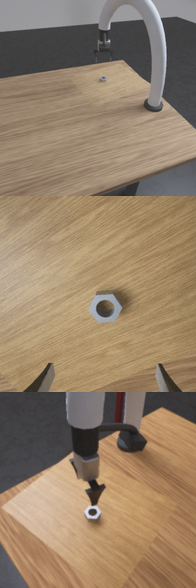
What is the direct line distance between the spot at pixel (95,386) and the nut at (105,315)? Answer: 6 inches
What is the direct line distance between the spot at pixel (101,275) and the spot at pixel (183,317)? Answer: 5 inches
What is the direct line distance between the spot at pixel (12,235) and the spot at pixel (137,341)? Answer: 9 inches
